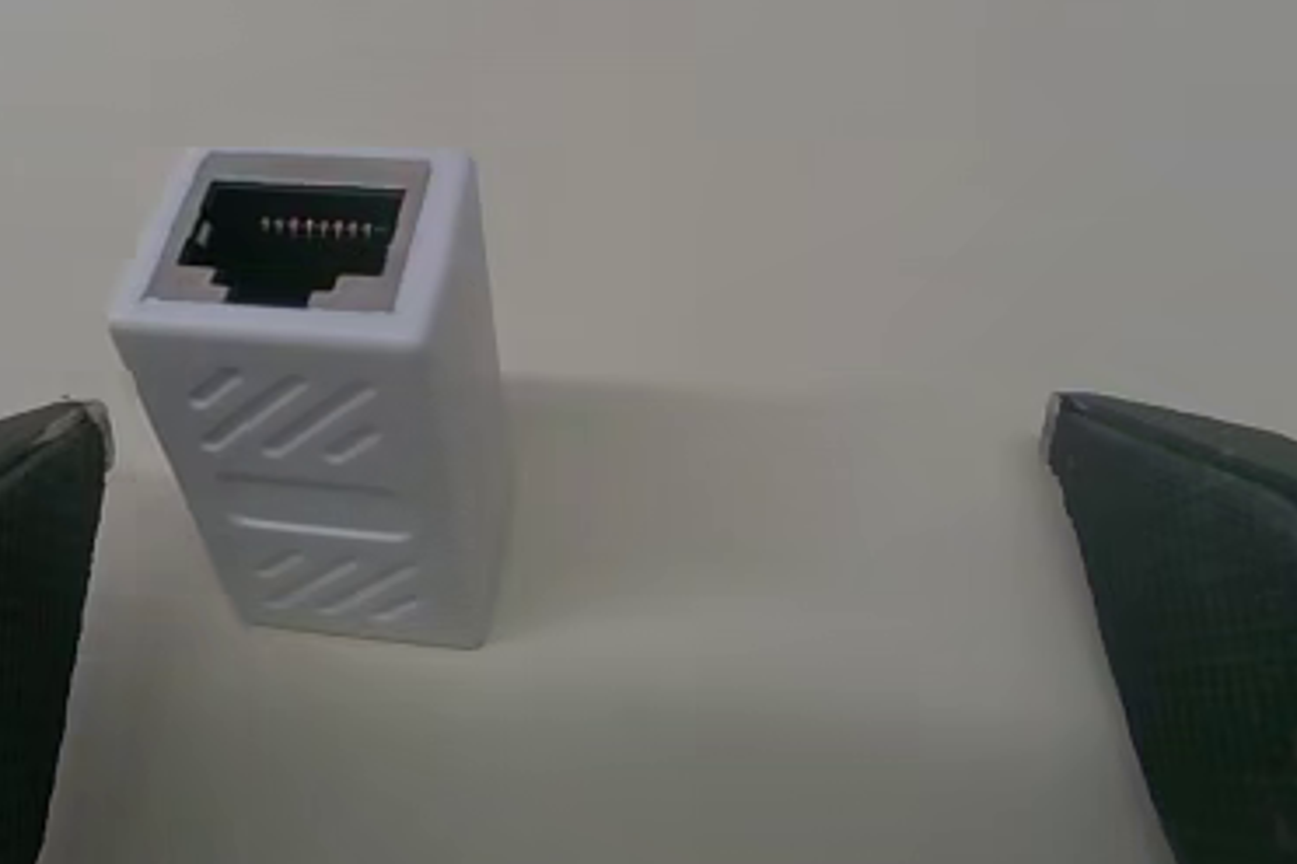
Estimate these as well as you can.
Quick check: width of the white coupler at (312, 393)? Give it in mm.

Somewhere near 27 millimeters.

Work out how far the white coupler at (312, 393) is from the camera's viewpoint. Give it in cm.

Roughly 9.1 centimeters.

